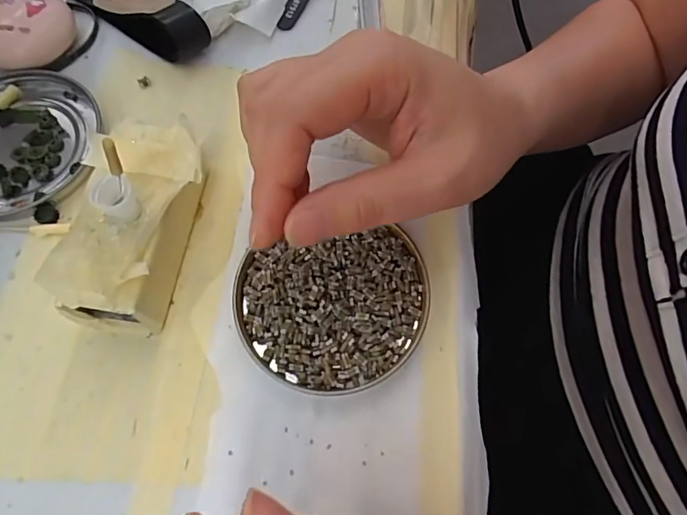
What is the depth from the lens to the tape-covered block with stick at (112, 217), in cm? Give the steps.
Edge pixels: (152, 126), (95, 320)
True size across the view ≈ 8.3 cm
Apparent size = √((152 − 95)² + (320 − 126)²) = 202 px
Focal length ≈ 500 px
Distance = focal length × true size / apparent size = 500 × 8.3 / 202 = 20.5 cm
